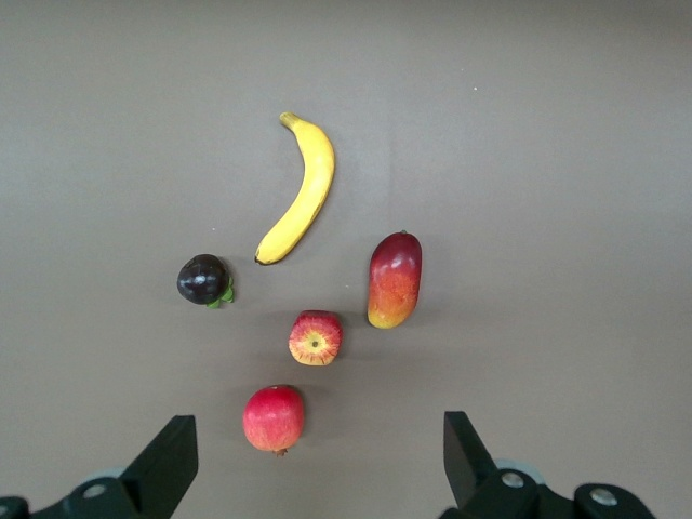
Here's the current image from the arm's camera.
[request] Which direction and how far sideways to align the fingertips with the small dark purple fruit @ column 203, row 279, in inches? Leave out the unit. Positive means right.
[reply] -6.4
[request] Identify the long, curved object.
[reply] It is a banana.
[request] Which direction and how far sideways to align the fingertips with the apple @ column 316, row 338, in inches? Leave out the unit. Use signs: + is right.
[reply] -1.2
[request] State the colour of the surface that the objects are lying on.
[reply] The surface is grey.
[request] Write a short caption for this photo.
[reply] Assorted fruit before a robot gripper
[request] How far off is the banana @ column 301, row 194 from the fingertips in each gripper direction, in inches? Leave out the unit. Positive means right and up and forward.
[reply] -1.9, 4.6, 14.1
